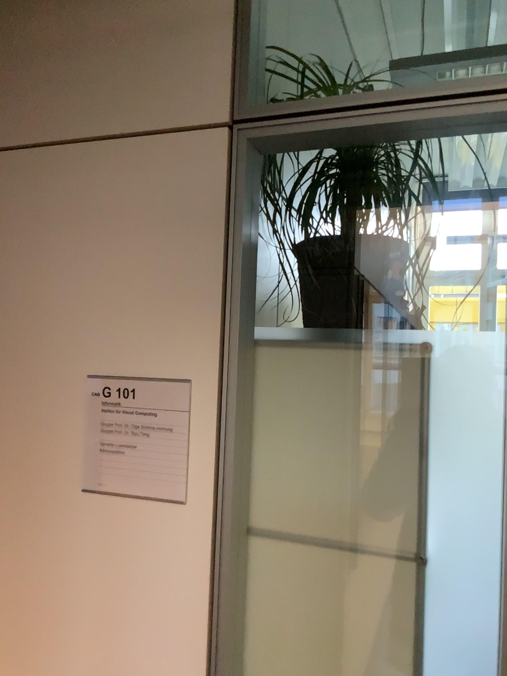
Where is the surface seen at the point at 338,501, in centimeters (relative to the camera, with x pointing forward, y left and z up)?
(99, -15, -30)

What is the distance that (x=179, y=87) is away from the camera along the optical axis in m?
1.02

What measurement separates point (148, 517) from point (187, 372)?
27cm

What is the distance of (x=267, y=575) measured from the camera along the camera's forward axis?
103 centimetres

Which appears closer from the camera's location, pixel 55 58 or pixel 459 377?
pixel 459 377

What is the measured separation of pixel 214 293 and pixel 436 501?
0.51m

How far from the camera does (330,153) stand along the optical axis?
122 cm

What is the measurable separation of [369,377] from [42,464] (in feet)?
2.11

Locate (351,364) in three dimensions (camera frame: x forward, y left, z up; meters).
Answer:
(1.00, -0.18, -0.06)

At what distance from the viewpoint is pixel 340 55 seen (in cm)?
183

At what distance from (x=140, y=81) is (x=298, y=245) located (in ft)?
1.51

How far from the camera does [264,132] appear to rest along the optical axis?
970 mm

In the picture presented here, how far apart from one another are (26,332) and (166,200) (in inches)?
15.4

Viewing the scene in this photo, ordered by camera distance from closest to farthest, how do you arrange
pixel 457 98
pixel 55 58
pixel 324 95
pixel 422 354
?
pixel 457 98 → pixel 422 354 → pixel 324 95 → pixel 55 58

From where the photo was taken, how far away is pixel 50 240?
3.63 feet

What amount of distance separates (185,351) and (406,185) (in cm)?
66

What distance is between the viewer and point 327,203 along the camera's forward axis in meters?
1.19

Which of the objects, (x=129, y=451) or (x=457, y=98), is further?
(x=129, y=451)

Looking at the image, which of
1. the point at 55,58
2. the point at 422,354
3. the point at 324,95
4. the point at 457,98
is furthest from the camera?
the point at 55,58

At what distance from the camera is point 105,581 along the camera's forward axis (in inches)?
40.0

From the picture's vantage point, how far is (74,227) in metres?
1.09

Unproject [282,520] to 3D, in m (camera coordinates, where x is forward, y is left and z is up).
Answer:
(1.02, -0.05, -0.35)
